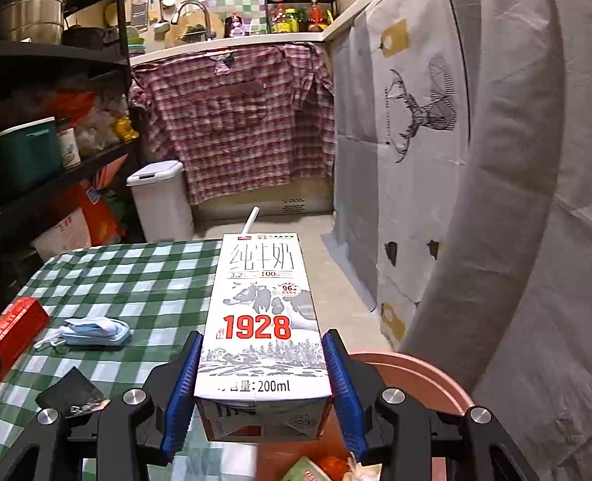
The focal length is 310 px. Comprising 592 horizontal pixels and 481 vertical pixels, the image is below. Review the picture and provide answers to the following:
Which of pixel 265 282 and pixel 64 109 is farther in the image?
pixel 64 109

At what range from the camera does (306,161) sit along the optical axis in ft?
4.247

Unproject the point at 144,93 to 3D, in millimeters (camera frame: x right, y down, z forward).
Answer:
(-586, -606, 1021)

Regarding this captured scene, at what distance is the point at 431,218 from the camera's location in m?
0.496

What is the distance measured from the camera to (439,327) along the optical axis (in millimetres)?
385

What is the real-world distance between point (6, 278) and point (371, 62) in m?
1.025

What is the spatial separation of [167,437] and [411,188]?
0.565 m

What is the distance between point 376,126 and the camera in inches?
25.69

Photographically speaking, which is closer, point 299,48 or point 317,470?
point 317,470

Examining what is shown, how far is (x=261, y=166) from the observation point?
1243mm

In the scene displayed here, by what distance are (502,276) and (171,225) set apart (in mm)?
1091

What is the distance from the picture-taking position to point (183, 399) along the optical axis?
74mm

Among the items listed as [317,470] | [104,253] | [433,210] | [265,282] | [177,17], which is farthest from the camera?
[177,17]

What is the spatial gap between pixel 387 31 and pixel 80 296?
73.1 centimetres

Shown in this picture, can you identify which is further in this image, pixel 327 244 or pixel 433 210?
pixel 327 244

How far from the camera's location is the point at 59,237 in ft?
2.059

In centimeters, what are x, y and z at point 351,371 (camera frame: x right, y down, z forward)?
(1.8, 4.0, 8.8)

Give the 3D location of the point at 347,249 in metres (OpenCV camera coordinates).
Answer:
(0.182, 0.029, 1.077)

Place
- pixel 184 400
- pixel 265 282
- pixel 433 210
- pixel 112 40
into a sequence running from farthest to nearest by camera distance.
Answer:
pixel 112 40
pixel 433 210
pixel 265 282
pixel 184 400

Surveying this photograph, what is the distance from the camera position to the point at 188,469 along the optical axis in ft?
0.609

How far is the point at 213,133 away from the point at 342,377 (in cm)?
123.4

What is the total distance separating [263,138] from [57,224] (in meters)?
0.845

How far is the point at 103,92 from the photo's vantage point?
0.997m
